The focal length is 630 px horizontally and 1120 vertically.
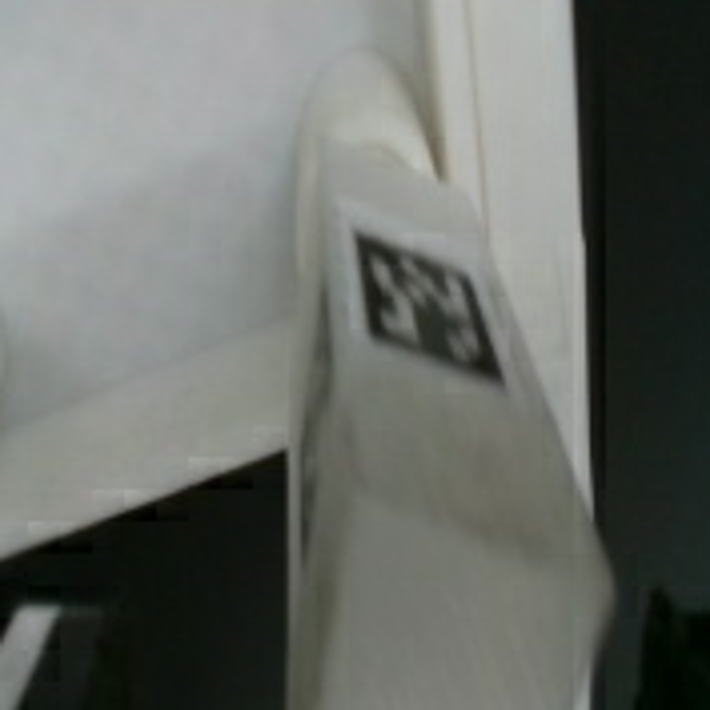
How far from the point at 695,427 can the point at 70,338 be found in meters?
0.18

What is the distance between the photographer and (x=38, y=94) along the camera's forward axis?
149 millimetres

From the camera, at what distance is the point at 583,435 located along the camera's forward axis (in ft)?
0.52

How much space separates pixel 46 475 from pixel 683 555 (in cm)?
19.3

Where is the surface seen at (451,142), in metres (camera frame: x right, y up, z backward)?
(0.021, 0.026, -0.139)

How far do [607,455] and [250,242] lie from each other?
0.11m

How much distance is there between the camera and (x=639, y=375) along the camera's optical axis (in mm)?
187

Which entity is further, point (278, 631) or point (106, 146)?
point (278, 631)

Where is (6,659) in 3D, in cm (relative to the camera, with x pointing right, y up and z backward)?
(-4.1, -2.0, -7.5)

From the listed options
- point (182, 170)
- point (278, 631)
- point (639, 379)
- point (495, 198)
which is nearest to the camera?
point (495, 198)

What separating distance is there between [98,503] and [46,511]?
0.042 feet

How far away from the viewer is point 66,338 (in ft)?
0.55

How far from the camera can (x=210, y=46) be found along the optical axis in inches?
5.82

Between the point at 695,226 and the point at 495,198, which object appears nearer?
the point at 495,198

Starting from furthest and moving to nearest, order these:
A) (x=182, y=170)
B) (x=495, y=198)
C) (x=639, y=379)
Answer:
(x=639, y=379) → (x=182, y=170) → (x=495, y=198)

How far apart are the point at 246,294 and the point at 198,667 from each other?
84 mm

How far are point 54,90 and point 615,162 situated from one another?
5.53 inches

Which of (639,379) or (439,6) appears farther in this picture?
(639,379)

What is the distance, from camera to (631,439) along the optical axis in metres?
0.19

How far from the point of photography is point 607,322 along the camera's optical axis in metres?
0.18

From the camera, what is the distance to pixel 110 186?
0.16 metres

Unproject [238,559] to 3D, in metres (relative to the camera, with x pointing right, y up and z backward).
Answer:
(-0.036, -0.036, -0.199)

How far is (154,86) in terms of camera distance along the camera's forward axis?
0.492 feet
